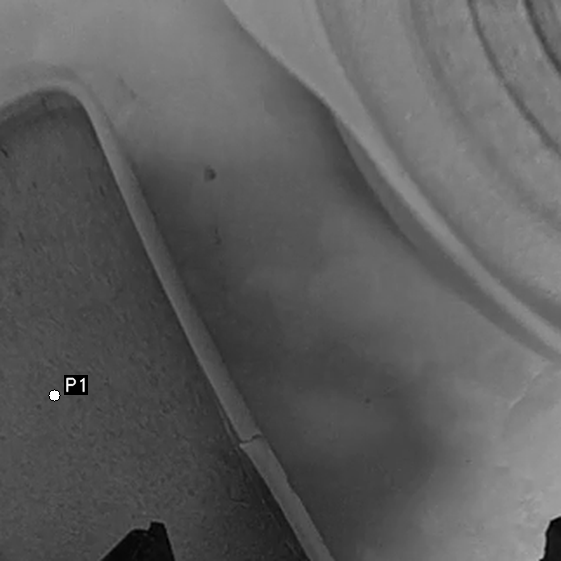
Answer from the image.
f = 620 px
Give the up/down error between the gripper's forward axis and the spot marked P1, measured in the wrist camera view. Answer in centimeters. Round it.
Up 1 centimeter
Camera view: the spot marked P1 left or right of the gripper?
Left
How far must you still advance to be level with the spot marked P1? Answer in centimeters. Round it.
3 centimeters
